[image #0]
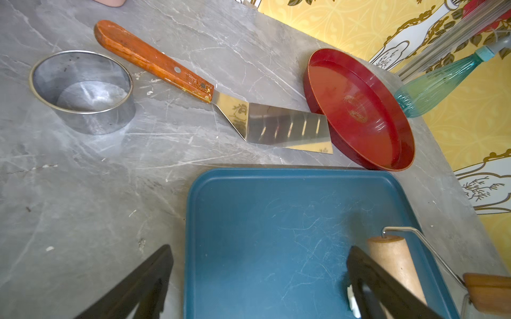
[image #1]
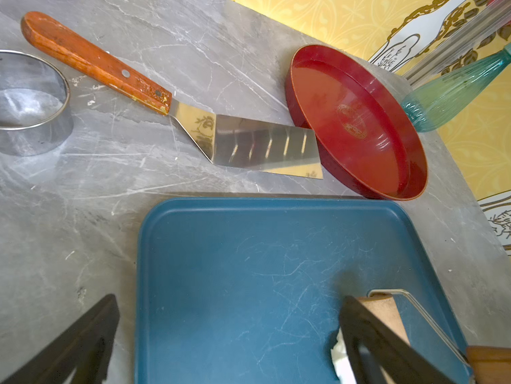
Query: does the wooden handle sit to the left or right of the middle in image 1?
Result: left
